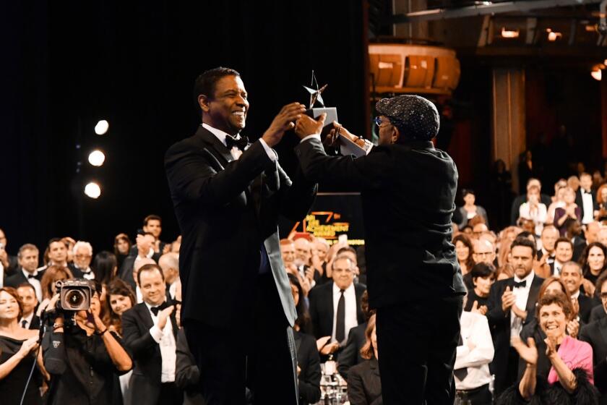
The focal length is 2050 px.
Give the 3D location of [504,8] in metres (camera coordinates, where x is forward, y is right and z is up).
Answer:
(32.93, 3.23, 3.11)

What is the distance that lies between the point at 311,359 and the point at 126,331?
4.37 feet

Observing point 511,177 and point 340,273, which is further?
point 511,177

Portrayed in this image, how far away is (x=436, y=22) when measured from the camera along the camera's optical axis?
42.2 meters

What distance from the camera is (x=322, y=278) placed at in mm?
20355

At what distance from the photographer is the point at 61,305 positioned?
10200 mm

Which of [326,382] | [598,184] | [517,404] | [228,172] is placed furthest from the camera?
[598,184]

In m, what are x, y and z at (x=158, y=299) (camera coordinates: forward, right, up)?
(14.90, -1.05, -0.71)

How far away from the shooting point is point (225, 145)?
23.0 feet

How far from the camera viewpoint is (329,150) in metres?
8.54

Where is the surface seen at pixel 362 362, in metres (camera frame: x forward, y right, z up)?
(13.72, 0.39, -1.07)

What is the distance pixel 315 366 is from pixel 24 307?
2559mm

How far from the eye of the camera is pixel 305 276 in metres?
19.6

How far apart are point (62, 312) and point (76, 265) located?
11838mm

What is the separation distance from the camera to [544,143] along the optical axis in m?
43.3

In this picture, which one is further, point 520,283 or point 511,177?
point 511,177

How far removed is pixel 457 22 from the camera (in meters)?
42.7

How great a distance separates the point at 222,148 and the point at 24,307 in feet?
27.1

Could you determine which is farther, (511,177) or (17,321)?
(511,177)

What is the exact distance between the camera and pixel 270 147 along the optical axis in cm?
662

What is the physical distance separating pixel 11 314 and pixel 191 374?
1.30 metres

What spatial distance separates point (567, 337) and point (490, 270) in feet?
10.8

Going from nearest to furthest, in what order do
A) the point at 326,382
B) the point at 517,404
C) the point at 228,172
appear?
the point at 228,172 < the point at 517,404 < the point at 326,382
